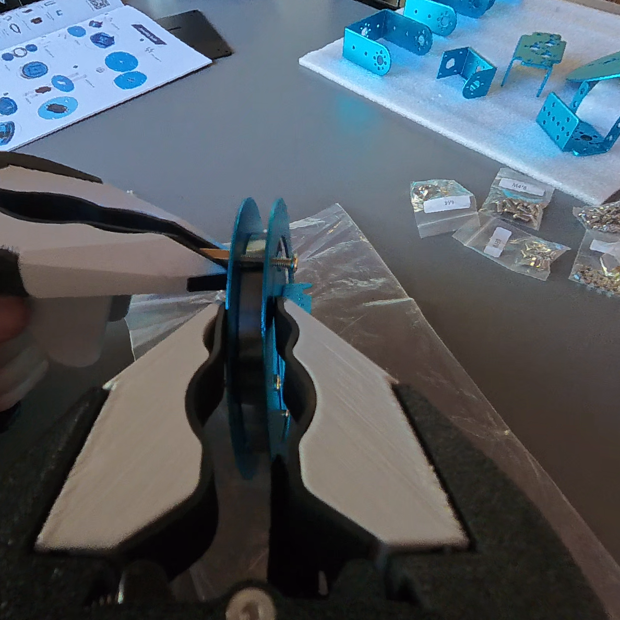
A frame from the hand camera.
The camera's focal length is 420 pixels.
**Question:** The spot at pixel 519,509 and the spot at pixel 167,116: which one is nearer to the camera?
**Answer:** the spot at pixel 519,509

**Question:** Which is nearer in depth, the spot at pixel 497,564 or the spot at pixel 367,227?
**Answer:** the spot at pixel 497,564

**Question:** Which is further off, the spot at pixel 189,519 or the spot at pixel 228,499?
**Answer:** the spot at pixel 228,499

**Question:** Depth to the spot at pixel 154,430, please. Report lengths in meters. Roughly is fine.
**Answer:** 0.08 meters

